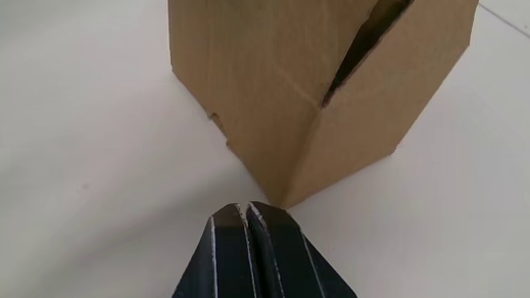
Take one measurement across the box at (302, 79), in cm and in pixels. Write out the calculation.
Actual span ≈ 12.3 cm
Endpoints: (179, 79), (443, 79)
Span in pixels = 443 - 179 = 264 px
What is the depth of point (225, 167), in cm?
19.0
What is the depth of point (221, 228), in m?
0.078
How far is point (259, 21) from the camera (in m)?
0.132
